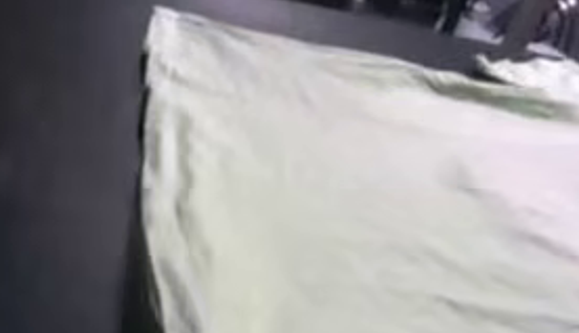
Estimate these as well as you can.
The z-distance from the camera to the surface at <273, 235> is 35.0 centimetres.
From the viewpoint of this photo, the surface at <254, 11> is 68.2 centimetres away.
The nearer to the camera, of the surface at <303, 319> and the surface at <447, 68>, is the surface at <303, 319>.
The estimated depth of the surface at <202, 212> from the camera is 34.7 centimetres.
